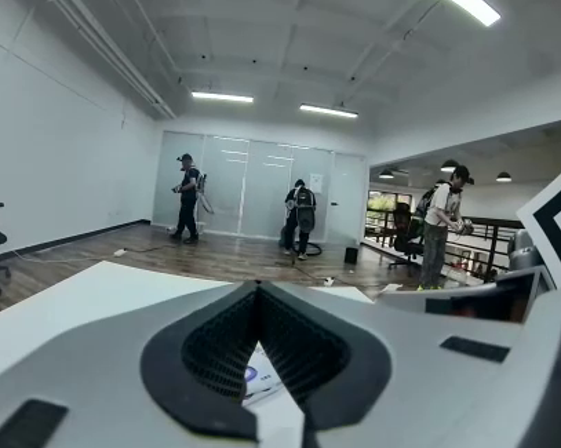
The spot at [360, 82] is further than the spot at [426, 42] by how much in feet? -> 4.0
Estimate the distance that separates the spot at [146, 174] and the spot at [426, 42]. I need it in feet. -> 19.3
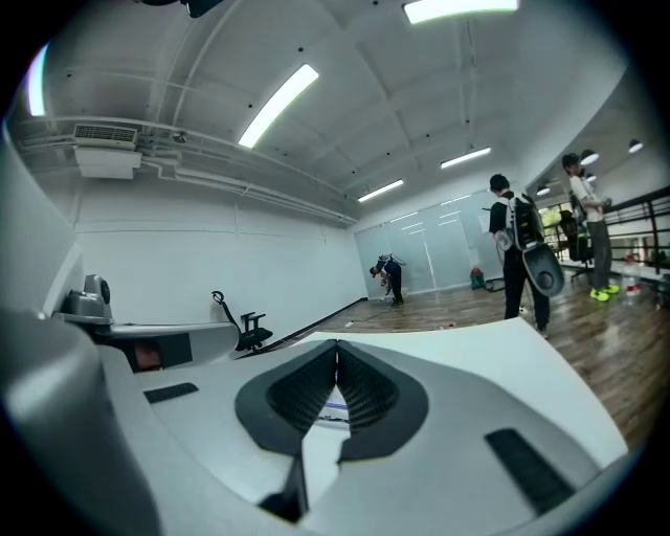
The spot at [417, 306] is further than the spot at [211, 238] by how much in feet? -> 3.3
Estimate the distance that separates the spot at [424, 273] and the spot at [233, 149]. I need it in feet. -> 16.6
